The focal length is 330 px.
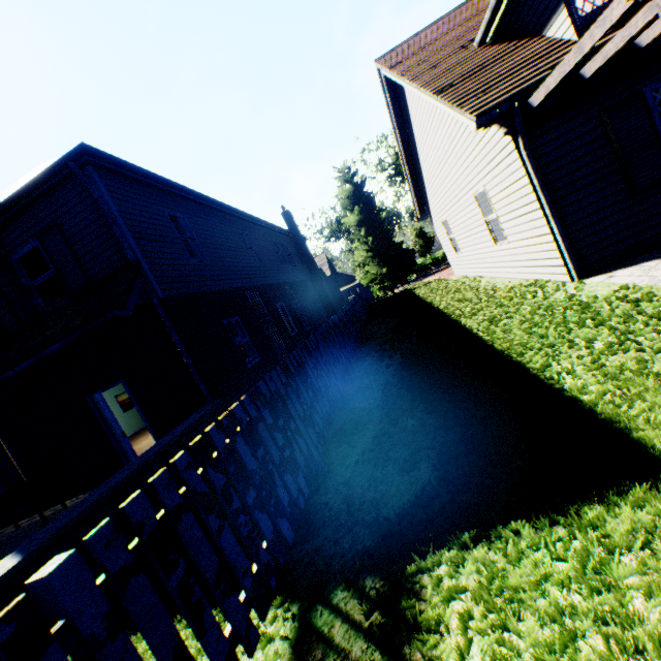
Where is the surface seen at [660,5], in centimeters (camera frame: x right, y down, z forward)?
(295, -290, 295)

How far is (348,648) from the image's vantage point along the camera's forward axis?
1.91 m

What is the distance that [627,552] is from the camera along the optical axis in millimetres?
1690

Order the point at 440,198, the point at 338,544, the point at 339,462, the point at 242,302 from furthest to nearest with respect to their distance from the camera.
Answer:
the point at 440,198, the point at 242,302, the point at 339,462, the point at 338,544

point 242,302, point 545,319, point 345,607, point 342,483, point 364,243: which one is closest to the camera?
point 345,607

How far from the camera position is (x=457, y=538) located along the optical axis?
7.13ft

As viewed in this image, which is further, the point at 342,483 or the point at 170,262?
the point at 170,262

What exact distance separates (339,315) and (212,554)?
8.08 meters

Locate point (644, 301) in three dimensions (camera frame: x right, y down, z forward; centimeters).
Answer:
(364, -34, 382)

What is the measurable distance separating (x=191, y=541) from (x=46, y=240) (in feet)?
29.2

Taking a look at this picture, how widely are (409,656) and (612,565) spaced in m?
1.09

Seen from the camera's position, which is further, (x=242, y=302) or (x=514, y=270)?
(x=242, y=302)

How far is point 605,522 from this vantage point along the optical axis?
1.89m

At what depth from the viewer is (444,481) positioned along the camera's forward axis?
9.34 ft

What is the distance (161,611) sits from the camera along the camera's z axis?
1.60 metres

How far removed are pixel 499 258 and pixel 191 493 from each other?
9652 mm

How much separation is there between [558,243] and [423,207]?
10.5 meters

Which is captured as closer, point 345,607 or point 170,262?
point 345,607

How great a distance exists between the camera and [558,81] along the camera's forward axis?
4.56m

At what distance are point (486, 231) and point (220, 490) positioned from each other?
31.2 feet

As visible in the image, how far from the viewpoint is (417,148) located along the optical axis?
12219 millimetres

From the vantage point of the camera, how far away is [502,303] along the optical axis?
702 cm

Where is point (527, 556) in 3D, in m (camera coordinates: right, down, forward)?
(1.13, 1.29, 1.90)
